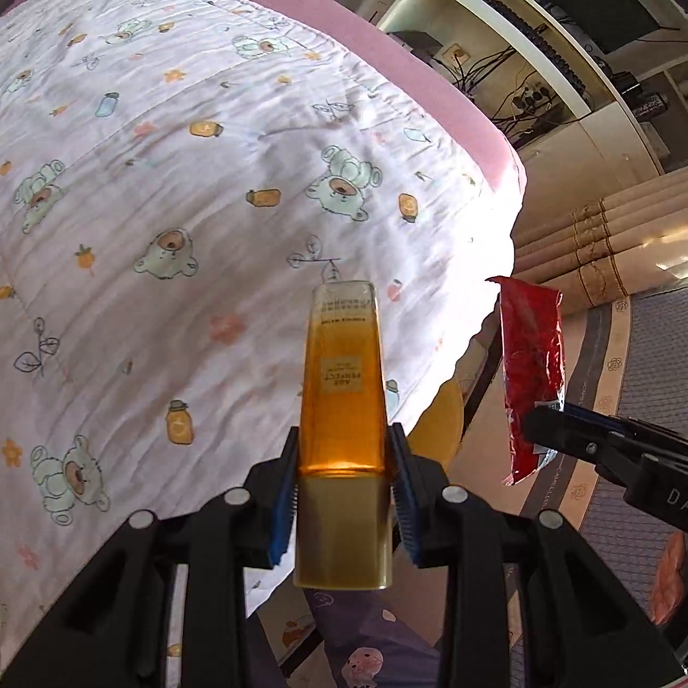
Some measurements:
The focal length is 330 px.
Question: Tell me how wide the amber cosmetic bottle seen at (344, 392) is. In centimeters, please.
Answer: Approximately 3.0 cm

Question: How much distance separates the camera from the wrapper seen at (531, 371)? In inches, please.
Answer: Approximately 5.6 in

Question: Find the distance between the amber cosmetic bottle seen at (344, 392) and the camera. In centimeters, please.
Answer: Approximately 11.0 cm

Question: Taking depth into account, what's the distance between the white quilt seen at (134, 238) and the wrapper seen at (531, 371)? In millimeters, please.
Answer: Approximately 228 mm

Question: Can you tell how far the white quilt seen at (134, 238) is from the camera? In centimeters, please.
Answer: Approximately 15.2 cm

